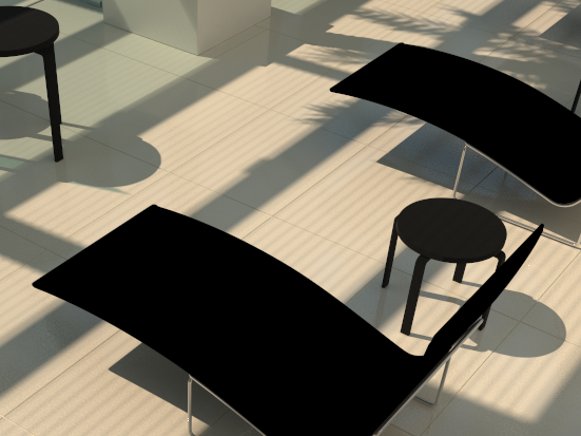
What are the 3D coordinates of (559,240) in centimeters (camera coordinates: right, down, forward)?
(160, 15, 584)

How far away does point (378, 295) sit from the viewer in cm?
528

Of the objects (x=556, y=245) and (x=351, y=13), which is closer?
(x=556, y=245)

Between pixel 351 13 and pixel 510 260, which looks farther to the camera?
pixel 351 13

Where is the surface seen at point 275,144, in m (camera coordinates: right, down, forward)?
(-0.11, -0.48, 6.65)

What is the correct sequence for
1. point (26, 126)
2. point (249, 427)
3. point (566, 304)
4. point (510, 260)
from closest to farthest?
point (510, 260) < point (249, 427) < point (566, 304) < point (26, 126)

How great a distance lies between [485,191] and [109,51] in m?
3.27

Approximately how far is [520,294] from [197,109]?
9.25ft

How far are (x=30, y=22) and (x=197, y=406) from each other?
296cm

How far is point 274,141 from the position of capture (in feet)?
21.9

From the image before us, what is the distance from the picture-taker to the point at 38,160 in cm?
627

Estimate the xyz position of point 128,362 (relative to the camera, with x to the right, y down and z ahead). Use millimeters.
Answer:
(-825, 715, 4646)

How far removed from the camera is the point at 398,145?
22.1ft

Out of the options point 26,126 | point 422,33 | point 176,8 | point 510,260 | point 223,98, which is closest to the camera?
point 510,260

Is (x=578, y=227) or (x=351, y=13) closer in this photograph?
(x=578, y=227)

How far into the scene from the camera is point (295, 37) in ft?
26.7

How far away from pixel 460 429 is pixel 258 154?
2732 mm

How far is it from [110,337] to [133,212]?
1.20m

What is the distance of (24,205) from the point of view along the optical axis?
19.1ft

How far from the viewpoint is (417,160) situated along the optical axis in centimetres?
657

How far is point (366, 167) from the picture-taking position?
21.2ft

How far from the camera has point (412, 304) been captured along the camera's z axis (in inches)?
193

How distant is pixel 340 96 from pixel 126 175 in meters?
1.90
